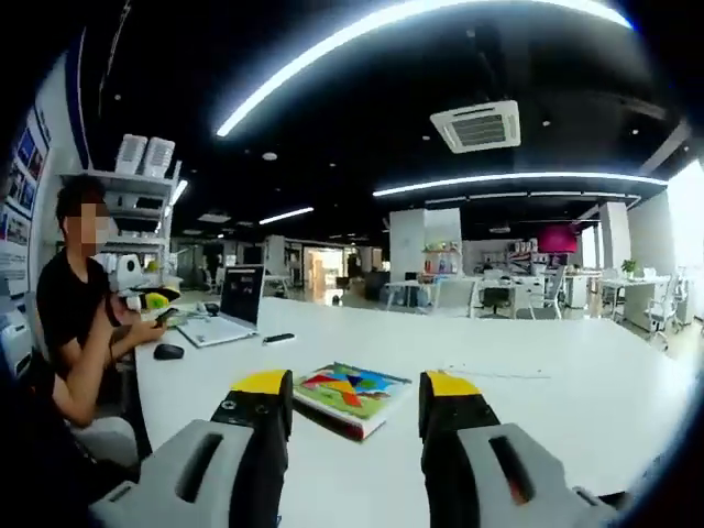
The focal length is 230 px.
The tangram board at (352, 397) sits 0.4m from the camera.
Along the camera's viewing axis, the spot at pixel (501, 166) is 2.9m out.
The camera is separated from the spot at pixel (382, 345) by 0.7m.
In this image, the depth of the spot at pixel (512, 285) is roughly 2.6m.
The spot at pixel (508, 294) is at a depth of 2.7m.
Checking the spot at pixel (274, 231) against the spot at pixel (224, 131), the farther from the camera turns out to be the spot at pixel (274, 231).
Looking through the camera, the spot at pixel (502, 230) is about 5.0m away.
